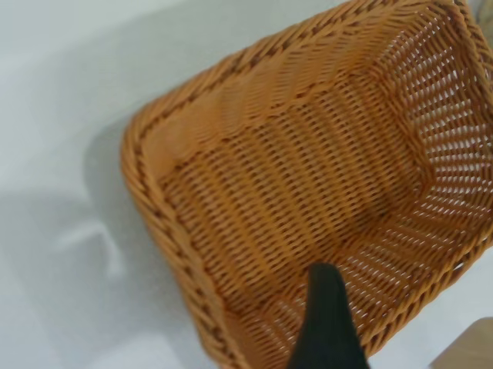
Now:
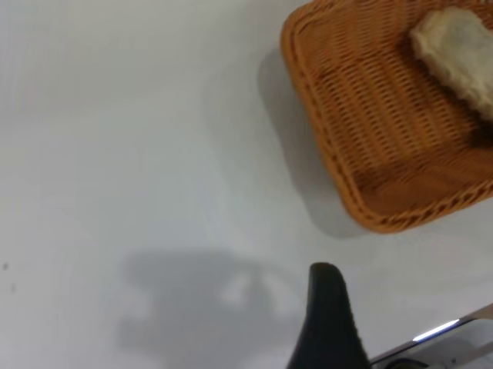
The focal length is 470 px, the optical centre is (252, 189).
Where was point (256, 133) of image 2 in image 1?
[90, 256]
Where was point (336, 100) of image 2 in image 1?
[200, 199]
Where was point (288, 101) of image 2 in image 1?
[134, 203]
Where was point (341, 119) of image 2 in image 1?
[209, 224]
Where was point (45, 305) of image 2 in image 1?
out of view
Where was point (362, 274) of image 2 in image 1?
out of view
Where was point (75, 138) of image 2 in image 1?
out of view
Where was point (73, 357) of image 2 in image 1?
out of view
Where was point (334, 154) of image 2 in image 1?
[215, 324]
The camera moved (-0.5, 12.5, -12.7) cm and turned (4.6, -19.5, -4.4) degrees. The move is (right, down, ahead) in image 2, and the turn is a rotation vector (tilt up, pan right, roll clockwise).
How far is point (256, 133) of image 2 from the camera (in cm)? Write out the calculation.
Same point in image 1: (90, 256)
Lens distortion: small
Corrected for the turn = (90, 256) rotated by (-4.6, 19.5, 4.4) degrees = (249, 284)
Disparity in y = 284 - 133 = 151 px
Pixels from centre = 284 - 189 = 95 px
Depth = (focal length × move down - pixels from centre × move ahead) / disparity = (470 × 12.5 - 95 × (-12.7)) / 151 = (5875 - (-1206.5)) / 151 = 7081.5 / 151 = 46.9 cm
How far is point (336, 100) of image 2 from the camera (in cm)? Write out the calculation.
Same point in image 1: (200, 199)
Lens distortion: small
Corrected for the turn = (200, 199) rotated by (-4.6, 19.5, 4.4) degrees = (360, 240)
Disparity in y = 240 - 100 = 140 px
Pixels from centre = 240 - 189 = 51 px
Depth = (focal length × move down - pixels from centre × move ahead) / disparity = (470 × 12.5 - 51 × (-12.7)) / 140 = (5875 - (-647.7)) / 140 = 6522.7 / 140 = 46.6 cm
